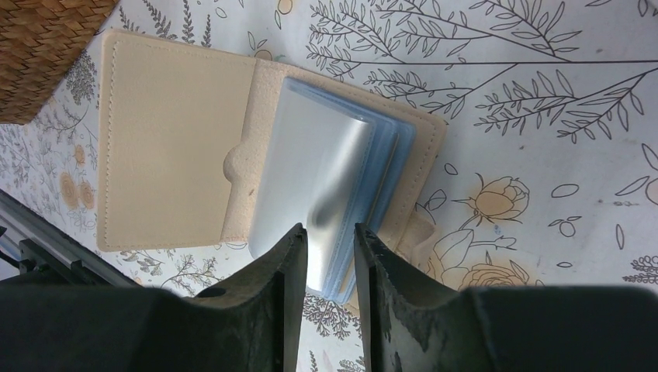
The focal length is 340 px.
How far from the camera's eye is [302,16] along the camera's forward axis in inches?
6.29

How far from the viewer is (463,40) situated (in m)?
0.125

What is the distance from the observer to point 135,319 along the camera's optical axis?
3.2 cm

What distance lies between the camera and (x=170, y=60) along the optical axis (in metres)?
0.137

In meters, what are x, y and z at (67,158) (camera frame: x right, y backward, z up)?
(-0.263, -0.330, 0.031)

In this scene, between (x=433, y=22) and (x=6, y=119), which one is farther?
(x=6, y=119)

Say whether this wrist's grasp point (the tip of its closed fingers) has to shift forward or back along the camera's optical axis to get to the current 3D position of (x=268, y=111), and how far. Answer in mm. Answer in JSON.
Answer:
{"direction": "forward", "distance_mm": 22}

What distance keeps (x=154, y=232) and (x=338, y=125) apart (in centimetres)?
10.7

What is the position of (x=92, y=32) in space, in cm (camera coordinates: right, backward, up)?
(-18.3, -25.4, 12.0)

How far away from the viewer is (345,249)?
6.05 inches

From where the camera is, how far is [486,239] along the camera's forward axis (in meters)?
0.133

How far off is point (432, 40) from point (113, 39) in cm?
12.4

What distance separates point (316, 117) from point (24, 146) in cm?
42.6

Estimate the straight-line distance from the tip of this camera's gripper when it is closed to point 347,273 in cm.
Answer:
2.6

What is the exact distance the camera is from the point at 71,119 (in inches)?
12.21

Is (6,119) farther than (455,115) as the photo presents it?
Yes

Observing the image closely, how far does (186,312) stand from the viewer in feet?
0.123

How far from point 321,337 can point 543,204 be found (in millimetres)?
134

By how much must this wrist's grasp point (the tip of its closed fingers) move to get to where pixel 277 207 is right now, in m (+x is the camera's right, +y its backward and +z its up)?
(-0.027, -0.020, 0.010)

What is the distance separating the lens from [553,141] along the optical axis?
0.116 m

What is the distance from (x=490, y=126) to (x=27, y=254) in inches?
21.14

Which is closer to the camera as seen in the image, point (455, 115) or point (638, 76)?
point (638, 76)

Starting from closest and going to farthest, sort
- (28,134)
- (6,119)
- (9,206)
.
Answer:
(6,119) < (28,134) < (9,206)

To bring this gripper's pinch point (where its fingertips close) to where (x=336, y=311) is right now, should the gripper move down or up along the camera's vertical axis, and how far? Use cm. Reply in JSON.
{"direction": "down", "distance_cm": 4.8}

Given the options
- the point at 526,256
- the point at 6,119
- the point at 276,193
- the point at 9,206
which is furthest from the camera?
the point at 9,206

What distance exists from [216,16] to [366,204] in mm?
140

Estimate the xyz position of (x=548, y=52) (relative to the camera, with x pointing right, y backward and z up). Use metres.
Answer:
(0.073, -0.112, 0.046)
